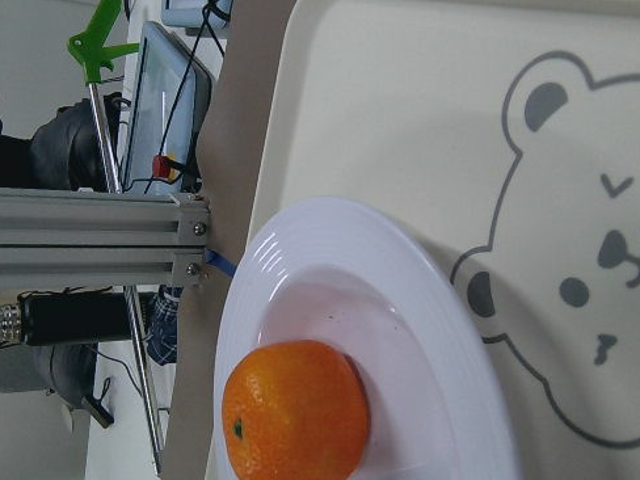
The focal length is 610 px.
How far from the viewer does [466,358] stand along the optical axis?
0.628ft

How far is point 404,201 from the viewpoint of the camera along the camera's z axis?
0.868 ft

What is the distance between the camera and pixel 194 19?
2.395ft

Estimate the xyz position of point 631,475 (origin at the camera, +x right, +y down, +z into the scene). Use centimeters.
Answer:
(9.0, 6.8, 17.7)

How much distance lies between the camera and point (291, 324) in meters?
0.309

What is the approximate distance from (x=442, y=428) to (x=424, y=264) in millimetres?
73

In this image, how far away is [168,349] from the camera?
0.762m

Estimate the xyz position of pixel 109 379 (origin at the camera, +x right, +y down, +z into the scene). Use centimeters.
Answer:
(-40.6, 27.0, 115.5)

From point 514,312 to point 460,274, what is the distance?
29 mm

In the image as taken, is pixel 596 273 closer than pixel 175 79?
Yes

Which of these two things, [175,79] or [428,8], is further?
[175,79]

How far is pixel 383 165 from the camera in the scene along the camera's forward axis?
277mm

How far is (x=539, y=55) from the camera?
0.208m

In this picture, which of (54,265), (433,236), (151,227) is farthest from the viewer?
(151,227)

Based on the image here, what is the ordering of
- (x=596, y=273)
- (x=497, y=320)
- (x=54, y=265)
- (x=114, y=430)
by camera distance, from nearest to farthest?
(x=596, y=273)
(x=497, y=320)
(x=54, y=265)
(x=114, y=430)

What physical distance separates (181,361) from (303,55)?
0.932 ft

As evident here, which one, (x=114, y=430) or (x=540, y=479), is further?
(x=114, y=430)

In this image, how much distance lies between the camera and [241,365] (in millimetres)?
280

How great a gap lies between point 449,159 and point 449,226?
2.7cm

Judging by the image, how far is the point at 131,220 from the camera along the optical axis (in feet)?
1.390

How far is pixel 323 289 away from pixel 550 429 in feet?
0.387

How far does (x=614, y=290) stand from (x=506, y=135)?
2.62 inches

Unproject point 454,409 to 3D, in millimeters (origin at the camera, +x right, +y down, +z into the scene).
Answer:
(43, 54, 194)
